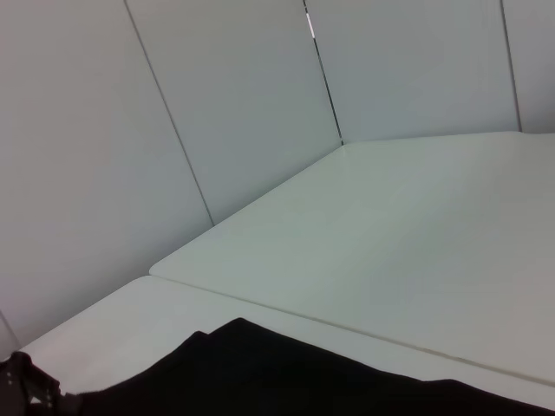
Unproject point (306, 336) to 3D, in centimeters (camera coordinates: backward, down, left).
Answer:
(-56.9, 13.8, -2.5)

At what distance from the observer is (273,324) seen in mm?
613

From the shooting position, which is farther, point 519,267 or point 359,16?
point 359,16

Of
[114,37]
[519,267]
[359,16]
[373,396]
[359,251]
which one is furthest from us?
[359,16]

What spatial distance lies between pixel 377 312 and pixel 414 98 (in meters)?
0.62

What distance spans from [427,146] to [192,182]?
461mm

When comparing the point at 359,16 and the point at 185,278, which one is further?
the point at 359,16

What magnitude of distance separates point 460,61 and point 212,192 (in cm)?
52.0

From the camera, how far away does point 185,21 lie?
0.94 m

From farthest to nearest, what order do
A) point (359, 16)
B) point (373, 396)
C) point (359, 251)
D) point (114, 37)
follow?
point (359, 16) > point (114, 37) > point (359, 251) > point (373, 396)

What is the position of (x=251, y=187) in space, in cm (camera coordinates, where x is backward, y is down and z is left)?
(-108.6, -4.5, 6.5)

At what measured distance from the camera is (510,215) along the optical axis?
0.68 m

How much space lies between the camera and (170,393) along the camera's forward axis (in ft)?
1.79

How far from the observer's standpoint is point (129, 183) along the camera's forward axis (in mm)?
917

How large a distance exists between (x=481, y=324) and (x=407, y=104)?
2.188 ft

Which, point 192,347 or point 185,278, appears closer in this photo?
point 192,347

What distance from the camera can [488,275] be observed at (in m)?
0.57

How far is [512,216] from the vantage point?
0.67m

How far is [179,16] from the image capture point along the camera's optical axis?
3.063 feet

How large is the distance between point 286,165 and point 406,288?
58.8 cm

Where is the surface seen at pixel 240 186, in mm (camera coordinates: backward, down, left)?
(-1067, -46, 86)

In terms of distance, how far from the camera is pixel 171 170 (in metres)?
0.96

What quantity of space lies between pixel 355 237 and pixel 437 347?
11.34 inches
